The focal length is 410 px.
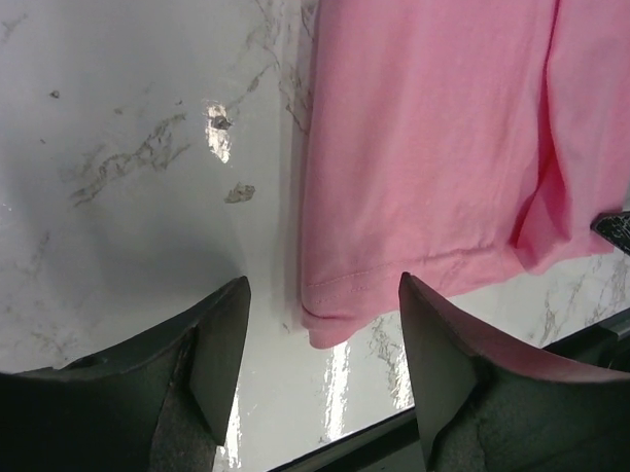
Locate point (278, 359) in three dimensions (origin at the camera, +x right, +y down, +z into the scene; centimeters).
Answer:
(-1.6, 5.3, 17.4)

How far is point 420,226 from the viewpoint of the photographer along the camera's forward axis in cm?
18.3

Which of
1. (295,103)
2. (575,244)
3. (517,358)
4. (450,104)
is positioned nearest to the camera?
(517,358)

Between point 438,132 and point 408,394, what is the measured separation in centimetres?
15.0

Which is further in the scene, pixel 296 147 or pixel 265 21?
pixel 296 147

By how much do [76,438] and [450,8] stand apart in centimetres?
17.2

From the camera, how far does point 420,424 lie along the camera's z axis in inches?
4.60

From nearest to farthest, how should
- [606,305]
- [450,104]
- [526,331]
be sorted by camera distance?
[450,104] → [526,331] → [606,305]

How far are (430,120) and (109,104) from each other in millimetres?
119

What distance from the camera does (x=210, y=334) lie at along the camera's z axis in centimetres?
10.2

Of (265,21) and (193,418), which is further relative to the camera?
(265,21)

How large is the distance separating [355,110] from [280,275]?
2.70 inches

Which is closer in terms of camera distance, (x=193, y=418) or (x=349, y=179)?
(x=193, y=418)

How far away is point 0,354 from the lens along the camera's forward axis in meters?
0.12

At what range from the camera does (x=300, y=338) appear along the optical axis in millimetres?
176

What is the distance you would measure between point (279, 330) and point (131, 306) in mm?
60

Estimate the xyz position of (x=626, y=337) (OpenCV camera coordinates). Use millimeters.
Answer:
(311, 102, 389)

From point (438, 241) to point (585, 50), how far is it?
0.415 feet

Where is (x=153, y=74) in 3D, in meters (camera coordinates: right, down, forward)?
(-0.046, -0.046, 0.116)

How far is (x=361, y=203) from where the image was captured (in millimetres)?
156

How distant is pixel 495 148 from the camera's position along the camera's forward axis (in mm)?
195

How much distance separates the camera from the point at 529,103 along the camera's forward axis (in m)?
0.20

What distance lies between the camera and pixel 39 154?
0.357 feet
